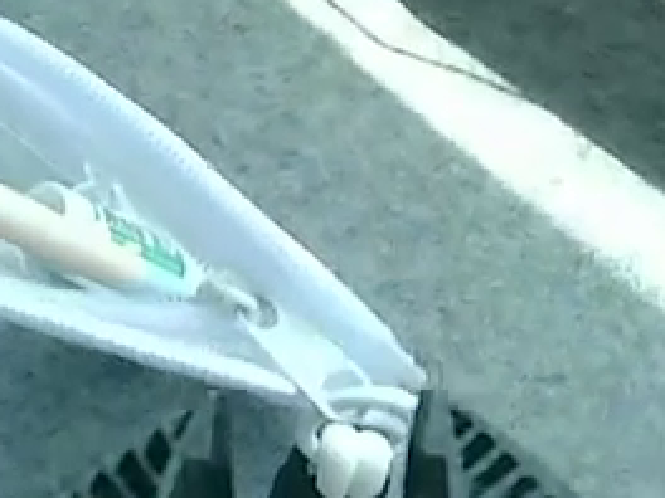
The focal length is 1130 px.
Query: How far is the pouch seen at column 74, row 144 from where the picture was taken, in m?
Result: 0.19
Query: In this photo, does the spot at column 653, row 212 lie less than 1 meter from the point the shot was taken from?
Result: yes
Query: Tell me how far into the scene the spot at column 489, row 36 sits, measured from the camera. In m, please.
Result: 0.48
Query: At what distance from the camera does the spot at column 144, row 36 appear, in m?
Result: 0.46
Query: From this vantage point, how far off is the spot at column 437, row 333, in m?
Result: 0.39
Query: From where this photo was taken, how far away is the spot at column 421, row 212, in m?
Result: 0.42
